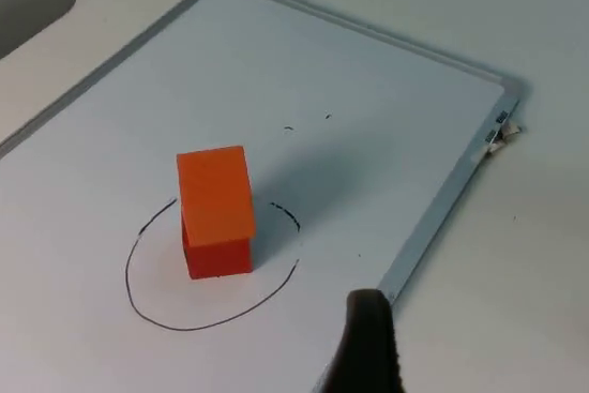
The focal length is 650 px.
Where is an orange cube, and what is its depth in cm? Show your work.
Location: (217, 221)
Opposite edges: (182, 216), (251, 208)
Size in pixels = √((251 − 182)² + (216 − 208)²) = 69 px
Physical size ≈ 4.8 cm
Depth = focal length × physical size ÷ size in pixels = 650 × 4.8 ÷ 69 = 45.2 cm
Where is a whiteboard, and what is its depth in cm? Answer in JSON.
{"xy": [365, 130], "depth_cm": 63.5}
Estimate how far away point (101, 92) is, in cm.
68.0
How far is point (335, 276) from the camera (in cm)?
52.5
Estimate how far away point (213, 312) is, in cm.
50.5
